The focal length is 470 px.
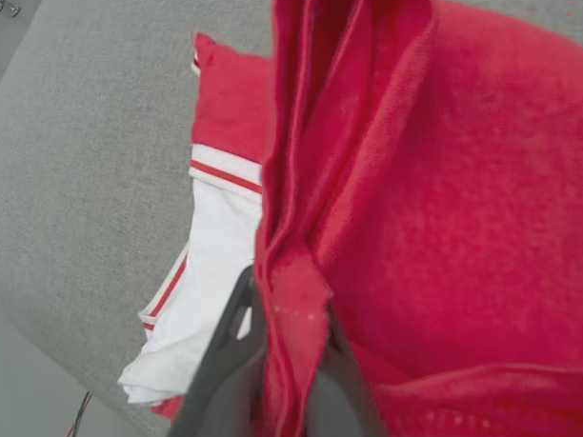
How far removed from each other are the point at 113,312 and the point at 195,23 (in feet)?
0.63

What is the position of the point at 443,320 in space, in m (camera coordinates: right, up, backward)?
(0.043, -0.029, -0.135)

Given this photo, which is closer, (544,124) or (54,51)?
(544,124)

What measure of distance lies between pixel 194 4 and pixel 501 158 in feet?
0.82

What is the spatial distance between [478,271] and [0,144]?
45.1cm

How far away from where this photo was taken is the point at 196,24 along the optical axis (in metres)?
0.30

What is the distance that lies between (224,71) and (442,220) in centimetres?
12.6

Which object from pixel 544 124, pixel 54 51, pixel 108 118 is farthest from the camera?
pixel 54 51

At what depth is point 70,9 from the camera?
0.43 meters

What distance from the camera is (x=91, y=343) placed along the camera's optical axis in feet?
0.96

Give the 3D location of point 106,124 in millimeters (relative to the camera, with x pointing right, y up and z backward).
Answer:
(-132, 68, -328)

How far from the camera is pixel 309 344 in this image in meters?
0.08

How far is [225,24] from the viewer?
287 millimetres

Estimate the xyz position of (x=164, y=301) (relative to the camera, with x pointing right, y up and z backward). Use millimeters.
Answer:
(-68, -45, -247)

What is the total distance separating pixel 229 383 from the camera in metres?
0.07

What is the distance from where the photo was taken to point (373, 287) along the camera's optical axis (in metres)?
0.14

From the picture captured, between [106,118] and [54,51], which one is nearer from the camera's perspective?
[106,118]

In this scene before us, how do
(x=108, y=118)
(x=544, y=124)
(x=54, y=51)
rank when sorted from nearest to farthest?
(x=544, y=124) → (x=108, y=118) → (x=54, y=51)

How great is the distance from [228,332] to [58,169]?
321 mm

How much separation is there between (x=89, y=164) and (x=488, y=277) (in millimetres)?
285

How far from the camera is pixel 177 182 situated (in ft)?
0.88

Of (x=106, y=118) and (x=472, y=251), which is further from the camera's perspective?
(x=106, y=118)

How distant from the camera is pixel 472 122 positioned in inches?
5.31
